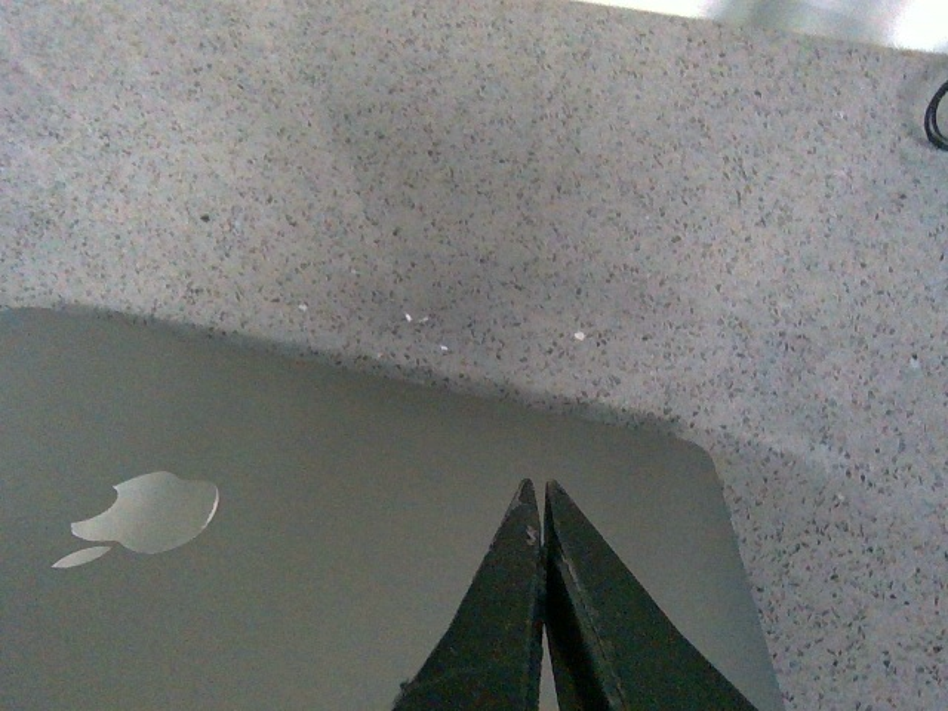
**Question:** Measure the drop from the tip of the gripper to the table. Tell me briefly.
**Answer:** I'd estimate 13.4cm.

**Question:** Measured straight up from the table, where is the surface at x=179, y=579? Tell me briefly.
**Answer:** It's 1.7cm up.

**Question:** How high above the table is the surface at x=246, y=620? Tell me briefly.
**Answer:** Its height is 1.6cm.

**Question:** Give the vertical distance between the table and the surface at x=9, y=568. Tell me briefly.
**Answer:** It's 2.1cm up.

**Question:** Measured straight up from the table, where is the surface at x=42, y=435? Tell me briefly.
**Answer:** It's 1.6cm up.

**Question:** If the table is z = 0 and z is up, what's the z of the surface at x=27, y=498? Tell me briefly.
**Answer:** It's 1.9cm up.

